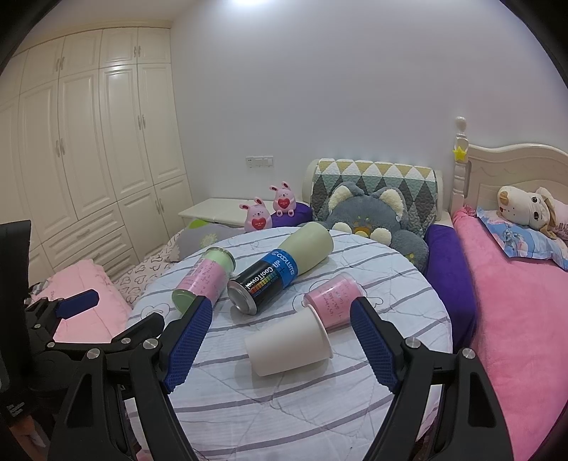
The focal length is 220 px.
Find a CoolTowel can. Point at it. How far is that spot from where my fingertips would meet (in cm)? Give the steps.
Where the fingertips would meet: at (281, 303), depth: about 12.9 cm
CoolTowel can: at (271, 274), depth: about 33.9 cm
Forward = object depth - fingertip depth = 33.9 - 12.9 = 21.0 cm
Right of the fingertips: about -1.5 cm
Down from the fingertips: about 1.2 cm
Distance = sqrt(forward^2 + right^2 + down^2) = sqrt(21.0^2 + (-1.5)^2 + 1.2^2) = 21.1 cm
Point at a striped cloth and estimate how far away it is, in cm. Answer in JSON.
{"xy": [324, 410], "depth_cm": 18.1}
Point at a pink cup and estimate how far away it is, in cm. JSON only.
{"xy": [332, 298], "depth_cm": 27.3}
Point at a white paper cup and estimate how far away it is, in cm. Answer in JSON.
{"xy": [296, 341], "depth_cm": 21.6}
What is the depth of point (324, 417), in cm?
17.3
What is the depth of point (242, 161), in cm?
159.0
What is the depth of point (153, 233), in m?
1.839
